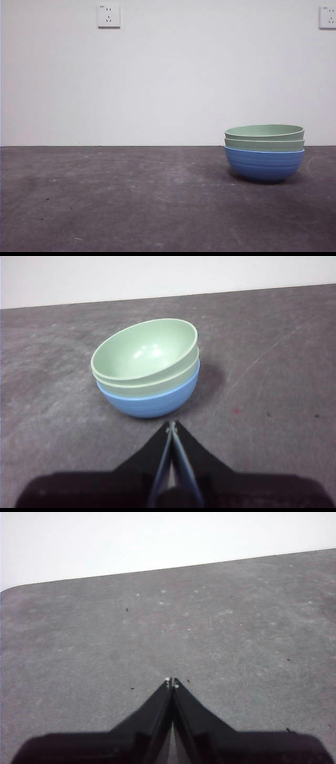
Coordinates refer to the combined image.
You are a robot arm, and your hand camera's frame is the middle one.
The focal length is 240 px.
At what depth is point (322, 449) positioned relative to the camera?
0.789 feet

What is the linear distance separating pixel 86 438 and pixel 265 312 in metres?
0.469

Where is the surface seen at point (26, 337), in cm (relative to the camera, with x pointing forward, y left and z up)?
(62.5, 38.1, 11.6)

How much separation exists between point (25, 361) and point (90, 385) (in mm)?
208

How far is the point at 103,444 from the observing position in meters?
0.286

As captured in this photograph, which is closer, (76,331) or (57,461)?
(57,461)

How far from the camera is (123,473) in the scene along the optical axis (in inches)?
2.28

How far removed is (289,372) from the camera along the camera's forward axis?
0.351 metres

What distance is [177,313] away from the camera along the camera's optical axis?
625mm

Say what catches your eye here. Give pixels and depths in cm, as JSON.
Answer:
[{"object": "top green bowl", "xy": [144, 350], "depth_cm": 37.9}, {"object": "blue bowl", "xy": [153, 403], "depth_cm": 26.6}]

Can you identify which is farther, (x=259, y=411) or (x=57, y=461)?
(x=259, y=411)

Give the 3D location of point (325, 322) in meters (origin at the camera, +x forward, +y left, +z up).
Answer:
(0.467, -0.301, 0.116)

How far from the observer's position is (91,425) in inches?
12.46

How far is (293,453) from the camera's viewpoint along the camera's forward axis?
243 mm

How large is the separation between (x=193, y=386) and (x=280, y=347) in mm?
213

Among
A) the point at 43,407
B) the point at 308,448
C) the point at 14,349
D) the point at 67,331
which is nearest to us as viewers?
the point at 308,448

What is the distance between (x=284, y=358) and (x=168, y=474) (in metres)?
0.336

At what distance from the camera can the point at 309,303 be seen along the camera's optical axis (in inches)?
21.92
